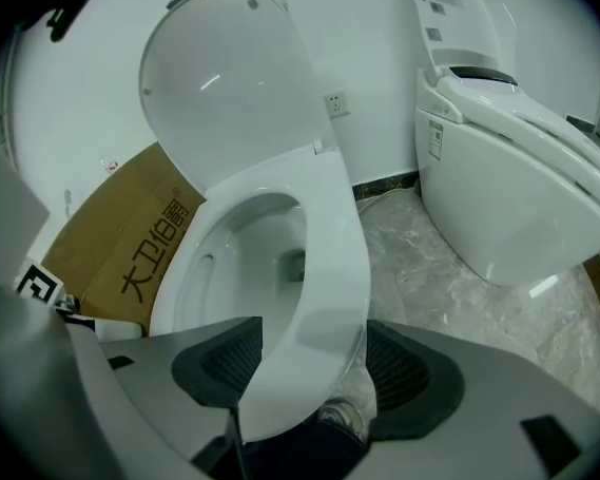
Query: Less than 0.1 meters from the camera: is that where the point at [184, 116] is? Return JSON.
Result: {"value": false}
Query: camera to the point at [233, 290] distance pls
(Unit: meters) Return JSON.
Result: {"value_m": 0.347}
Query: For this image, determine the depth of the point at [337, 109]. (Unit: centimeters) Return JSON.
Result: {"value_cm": 45.8}
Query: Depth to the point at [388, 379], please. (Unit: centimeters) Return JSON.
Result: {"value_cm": 5.7}
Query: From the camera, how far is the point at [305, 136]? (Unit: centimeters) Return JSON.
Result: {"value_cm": 26.8}
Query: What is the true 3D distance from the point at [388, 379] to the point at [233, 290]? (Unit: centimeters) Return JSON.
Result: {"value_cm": 35.4}
